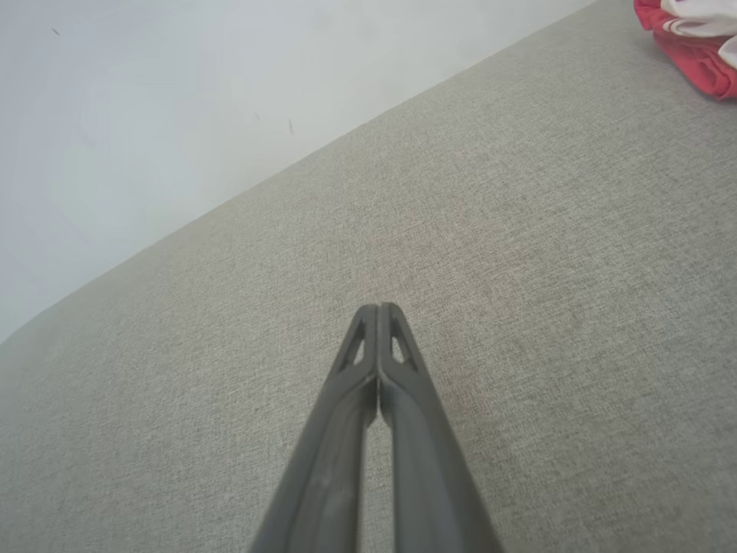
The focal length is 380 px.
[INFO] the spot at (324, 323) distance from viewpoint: 20.1 cm
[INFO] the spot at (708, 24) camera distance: 18.3 cm
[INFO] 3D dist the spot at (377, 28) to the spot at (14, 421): 57.7 cm
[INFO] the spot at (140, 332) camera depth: 29.1 cm
